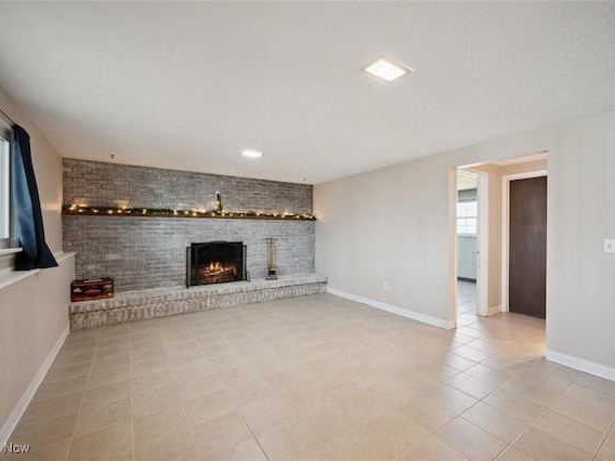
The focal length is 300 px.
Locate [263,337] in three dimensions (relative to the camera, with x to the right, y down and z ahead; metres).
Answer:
(-0.55, 1.36, 3.80)

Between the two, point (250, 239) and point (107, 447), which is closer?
point (107, 447)

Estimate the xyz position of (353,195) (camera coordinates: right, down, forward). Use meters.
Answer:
(0.90, -0.68, 5.73)

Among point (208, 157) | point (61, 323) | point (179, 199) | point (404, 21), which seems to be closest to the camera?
point (404, 21)

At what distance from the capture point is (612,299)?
8.61ft

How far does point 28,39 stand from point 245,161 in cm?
305

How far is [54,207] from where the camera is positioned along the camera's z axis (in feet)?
12.9

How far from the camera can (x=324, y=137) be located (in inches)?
137

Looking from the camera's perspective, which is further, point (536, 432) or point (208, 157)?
point (208, 157)

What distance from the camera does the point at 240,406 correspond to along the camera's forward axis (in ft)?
7.60

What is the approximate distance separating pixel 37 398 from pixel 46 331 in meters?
0.75

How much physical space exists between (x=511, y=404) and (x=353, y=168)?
383 cm

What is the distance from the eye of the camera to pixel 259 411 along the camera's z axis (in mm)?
2241

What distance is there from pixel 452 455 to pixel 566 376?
5.95ft

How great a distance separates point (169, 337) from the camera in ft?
12.6

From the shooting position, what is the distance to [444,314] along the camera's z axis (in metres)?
4.06

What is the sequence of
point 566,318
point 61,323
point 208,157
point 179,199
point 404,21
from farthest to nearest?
point 179,199 > point 208,157 > point 61,323 > point 566,318 > point 404,21

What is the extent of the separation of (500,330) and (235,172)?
495 cm

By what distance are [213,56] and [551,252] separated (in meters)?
3.60

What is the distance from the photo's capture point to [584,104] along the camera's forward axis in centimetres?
246

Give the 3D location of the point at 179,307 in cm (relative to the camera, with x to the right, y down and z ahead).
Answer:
(-207, 126, 488)

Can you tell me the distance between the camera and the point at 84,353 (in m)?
3.33

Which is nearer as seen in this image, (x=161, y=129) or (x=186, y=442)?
(x=186, y=442)
